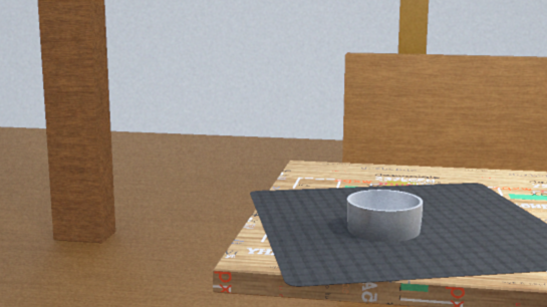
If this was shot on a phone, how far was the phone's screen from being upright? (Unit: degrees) roughly 13°
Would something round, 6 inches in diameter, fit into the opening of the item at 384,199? no
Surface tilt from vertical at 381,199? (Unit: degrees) roughly 1°
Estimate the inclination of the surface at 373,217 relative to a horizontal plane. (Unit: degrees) roughly 89°
